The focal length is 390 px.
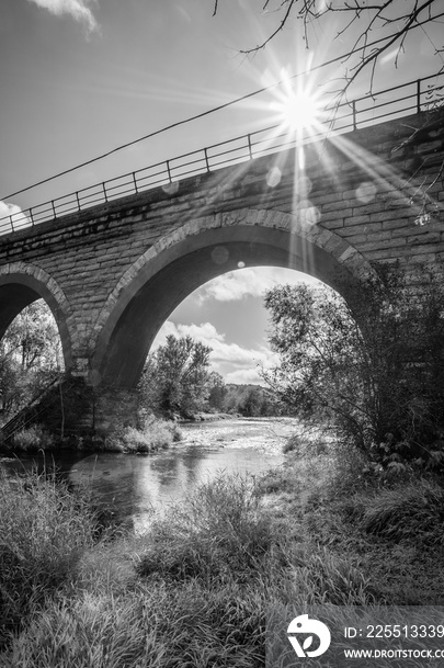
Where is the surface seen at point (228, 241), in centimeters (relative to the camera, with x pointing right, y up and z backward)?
(20, 277, -1191)

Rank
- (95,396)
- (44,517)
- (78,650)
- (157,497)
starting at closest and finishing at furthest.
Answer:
(78,650)
(44,517)
(157,497)
(95,396)

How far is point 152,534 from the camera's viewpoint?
440 cm

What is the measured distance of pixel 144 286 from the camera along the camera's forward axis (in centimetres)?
1331

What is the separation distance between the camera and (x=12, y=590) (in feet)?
10.0

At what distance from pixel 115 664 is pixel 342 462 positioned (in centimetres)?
516

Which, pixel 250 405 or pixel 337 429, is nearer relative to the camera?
pixel 337 429

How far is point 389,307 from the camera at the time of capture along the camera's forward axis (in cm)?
656

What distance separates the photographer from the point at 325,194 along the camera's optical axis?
400 inches

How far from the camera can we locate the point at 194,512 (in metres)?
4.37

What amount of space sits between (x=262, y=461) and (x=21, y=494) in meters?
8.02

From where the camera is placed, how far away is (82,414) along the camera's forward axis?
526 inches

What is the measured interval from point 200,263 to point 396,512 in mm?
10841

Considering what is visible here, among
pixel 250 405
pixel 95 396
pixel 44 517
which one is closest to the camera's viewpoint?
pixel 44 517

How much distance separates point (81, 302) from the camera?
46.6 ft

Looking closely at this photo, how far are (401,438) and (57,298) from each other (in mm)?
12832

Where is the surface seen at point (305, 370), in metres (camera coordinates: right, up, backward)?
(1.44, -0.63, -6.76)

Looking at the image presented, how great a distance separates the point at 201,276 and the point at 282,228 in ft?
16.3

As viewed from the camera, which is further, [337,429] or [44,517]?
[337,429]

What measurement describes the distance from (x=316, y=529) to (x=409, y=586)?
1.69 meters

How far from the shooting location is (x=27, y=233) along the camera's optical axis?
53.9 ft

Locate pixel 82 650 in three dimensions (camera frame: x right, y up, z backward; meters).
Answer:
(-0.78, -1.77, -2.12)

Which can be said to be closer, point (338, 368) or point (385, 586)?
point (385, 586)
